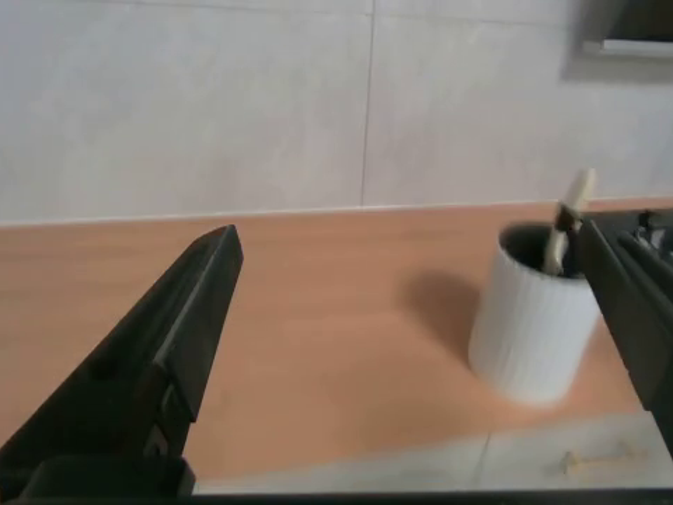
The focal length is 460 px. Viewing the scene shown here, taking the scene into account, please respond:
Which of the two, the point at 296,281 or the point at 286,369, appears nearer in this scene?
the point at 286,369

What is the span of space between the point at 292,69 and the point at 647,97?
0.83m

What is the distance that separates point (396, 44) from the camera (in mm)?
859

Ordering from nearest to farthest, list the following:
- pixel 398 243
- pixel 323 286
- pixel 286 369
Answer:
pixel 286 369 < pixel 323 286 < pixel 398 243

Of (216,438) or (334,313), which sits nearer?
(216,438)

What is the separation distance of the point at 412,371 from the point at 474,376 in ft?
0.28

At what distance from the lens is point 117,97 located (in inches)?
32.97

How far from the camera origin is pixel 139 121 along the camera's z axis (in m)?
0.87

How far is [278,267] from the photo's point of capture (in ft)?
2.64

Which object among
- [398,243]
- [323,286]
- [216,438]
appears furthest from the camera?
[398,243]

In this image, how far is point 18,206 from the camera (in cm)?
92.1

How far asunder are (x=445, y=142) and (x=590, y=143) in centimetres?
38.3

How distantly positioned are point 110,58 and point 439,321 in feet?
2.29

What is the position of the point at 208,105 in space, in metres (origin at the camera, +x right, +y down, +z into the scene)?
(-0.236, -0.270, 0.868)

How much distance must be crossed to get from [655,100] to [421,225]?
25.78 inches

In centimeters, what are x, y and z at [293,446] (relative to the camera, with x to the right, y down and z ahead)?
(-4.8, 21.7, 51.2)

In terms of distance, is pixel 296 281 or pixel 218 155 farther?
pixel 218 155

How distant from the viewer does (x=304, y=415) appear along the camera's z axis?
54.5 cm

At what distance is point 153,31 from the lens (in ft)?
2.59

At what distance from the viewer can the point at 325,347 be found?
2.112 feet

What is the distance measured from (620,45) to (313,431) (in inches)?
33.94

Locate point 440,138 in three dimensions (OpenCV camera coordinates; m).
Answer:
(0.225, -0.247, 0.980)

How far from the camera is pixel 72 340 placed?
2.100 feet
